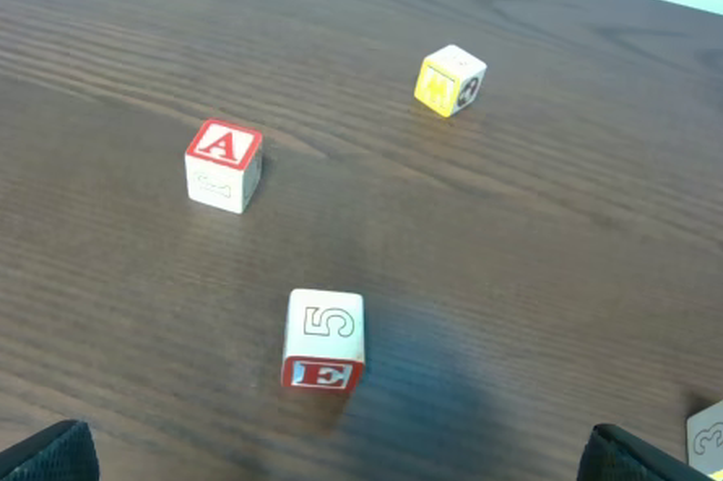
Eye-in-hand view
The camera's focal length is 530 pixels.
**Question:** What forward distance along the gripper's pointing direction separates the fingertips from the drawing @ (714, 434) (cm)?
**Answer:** 9.3cm

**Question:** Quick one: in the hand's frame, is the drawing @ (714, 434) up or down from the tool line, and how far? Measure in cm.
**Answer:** down by 8.7cm

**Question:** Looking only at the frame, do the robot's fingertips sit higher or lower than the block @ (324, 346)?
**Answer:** lower

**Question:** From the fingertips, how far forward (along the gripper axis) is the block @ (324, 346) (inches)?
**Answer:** 3.7in

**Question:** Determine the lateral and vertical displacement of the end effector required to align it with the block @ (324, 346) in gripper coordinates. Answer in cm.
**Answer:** left by 0.3cm, then down by 4.3cm

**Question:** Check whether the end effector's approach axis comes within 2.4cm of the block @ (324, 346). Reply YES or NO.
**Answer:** NO

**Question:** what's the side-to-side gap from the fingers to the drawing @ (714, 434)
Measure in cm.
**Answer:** right by 15.9cm

